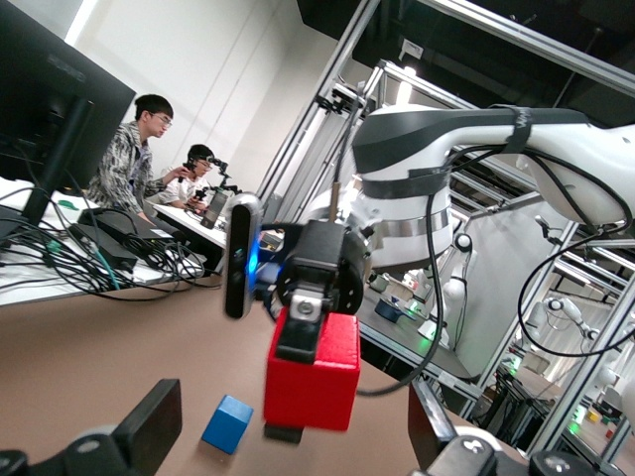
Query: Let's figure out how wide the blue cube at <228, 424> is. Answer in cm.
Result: About 4.7 centimeters.
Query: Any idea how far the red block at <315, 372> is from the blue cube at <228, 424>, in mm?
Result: About 351 millimeters.
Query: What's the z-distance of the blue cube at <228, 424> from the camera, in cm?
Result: About 51.7 centimeters.
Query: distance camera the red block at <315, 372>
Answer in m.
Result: About 0.234 meters.
